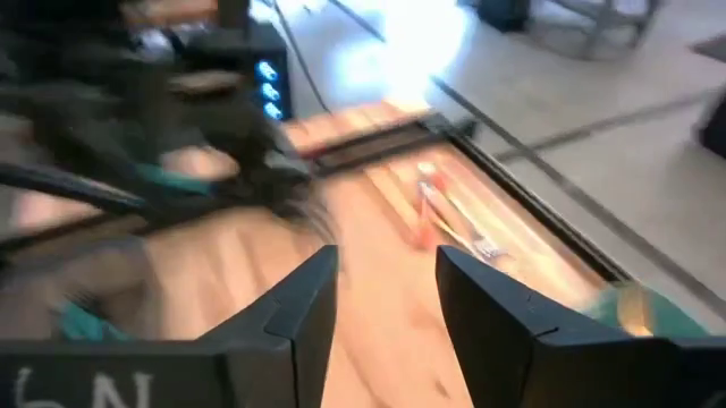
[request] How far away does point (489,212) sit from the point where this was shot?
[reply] 23.0 inches
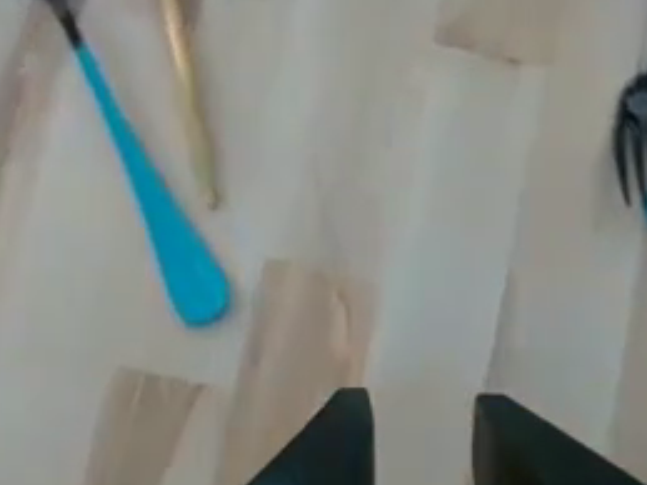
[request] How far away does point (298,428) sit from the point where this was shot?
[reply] 11.2 inches
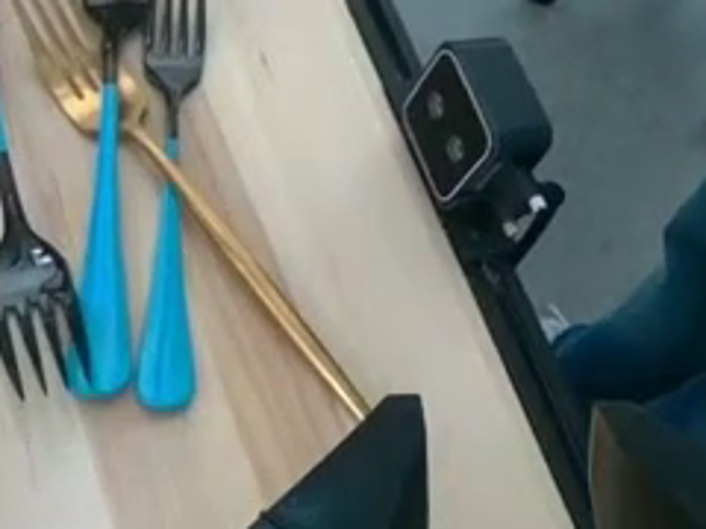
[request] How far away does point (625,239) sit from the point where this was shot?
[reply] 56.7 inches
